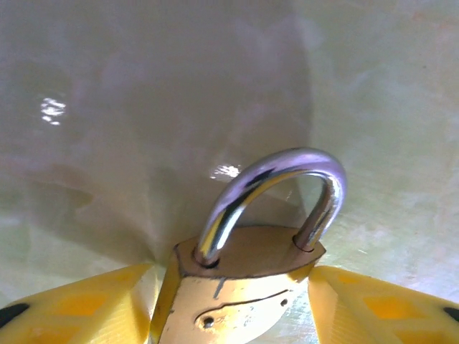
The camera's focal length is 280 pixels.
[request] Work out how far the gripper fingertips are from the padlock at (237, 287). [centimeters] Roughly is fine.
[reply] 2cm
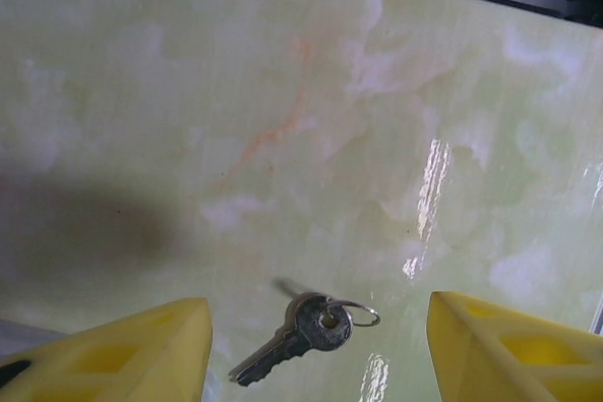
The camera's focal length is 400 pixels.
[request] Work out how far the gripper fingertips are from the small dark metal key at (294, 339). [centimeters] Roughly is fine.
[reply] 4cm
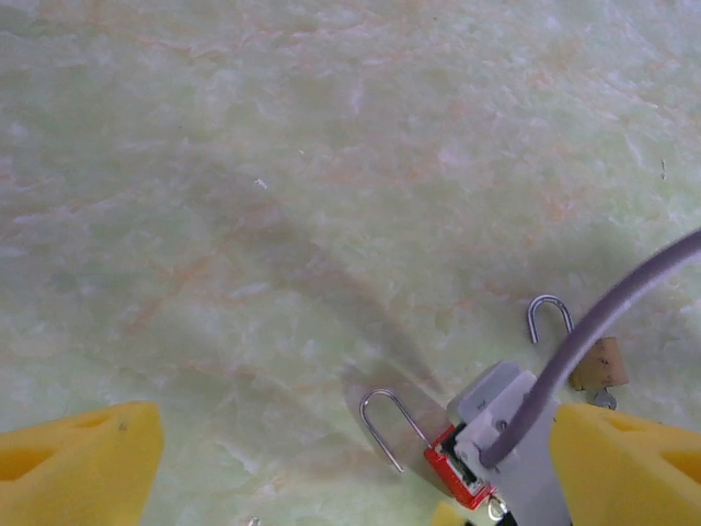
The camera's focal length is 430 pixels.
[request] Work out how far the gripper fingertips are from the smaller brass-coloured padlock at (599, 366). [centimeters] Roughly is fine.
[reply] 33cm
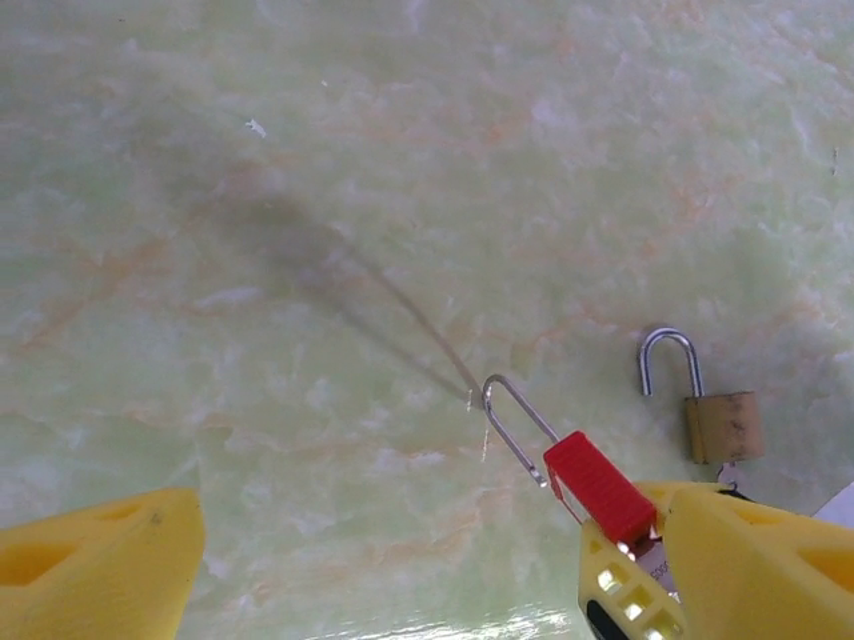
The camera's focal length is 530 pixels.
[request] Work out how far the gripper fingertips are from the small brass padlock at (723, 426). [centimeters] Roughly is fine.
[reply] 28cm
